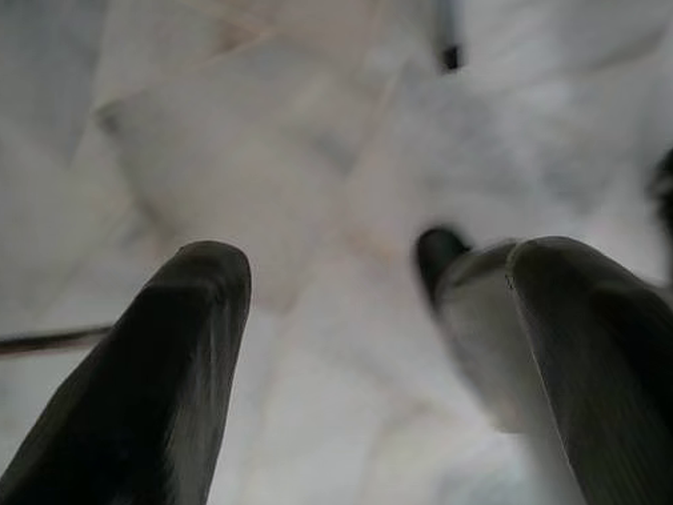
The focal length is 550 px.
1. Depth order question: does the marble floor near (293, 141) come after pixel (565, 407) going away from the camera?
yes
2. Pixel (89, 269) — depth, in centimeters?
68.7cm
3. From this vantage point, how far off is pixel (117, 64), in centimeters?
64.4cm
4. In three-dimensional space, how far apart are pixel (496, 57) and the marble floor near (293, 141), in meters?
0.244m
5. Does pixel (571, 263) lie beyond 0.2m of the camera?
no
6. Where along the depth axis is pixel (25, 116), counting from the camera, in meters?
0.706m
